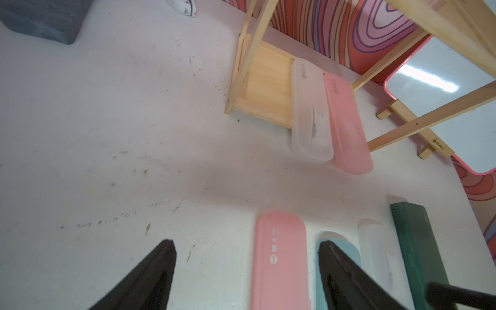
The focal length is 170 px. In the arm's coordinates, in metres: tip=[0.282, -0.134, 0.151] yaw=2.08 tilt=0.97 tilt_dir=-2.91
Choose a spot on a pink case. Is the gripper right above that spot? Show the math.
Pink case: pixel (279, 284)
Where the gripper would land: (206, 246)
Offset right in the picture ≈ 0.100 m
Offset up in the picture ≈ -0.043 m
Picture right, in the arm's axes = (cos(yaw), sin(yaw)) = (cos(2.08), sin(2.08)) = (-0.487, 0.873)
Picture up, in the arm's axes = (-sin(yaw), cos(yaw)) = (-0.873, -0.487)
Move = offset right · picture right + offset up · picture up = 0.100 · (-0.487, 0.873) + (-0.043) · (-0.873, -0.487) = (-0.011, 0.108) m
New position = tip + move = (0.282, -0.134) + (-0.011, 0.108) = (0.271, -0.026) m
Length of the move = √((-0.011)² + 0.108²) = 0.109 m
Lined up (within 0.02 m)? 0.109 ≥ 0.02, so no
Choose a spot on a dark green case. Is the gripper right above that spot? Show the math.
Dark green case: pixel (424, 267)
Where the gripper would land: (206, 246)
Offset right in the picture ≈ 0.378 m
Offset up in the picture ≈ -0.033 m
Picture right, in the arm's axes = (cos(yaw), sin(yaw)) = (cos(2.08), sin(2.08)) = (-0.487, 0.873)
Picture up, in the arm's axes = (-sin(yaw), cos(yaw)) = (-0.873, -0.487)
Move = offset right · picture right + offset up · picture up = 0.378 · (-0.487, 0.873) + (-0.033) · (-0.873, -0.487) = (-0.155, 0.346) m
New position = tip + move = (0.282, -0.134) + (-0.155, 0.346) = (0.127, 0.212) m
Length of the move = √((-0.155)² + 0.346²) = 0.379 m
Lined up (within 0.02 m)? 0.379 ≥ 0.02, so no
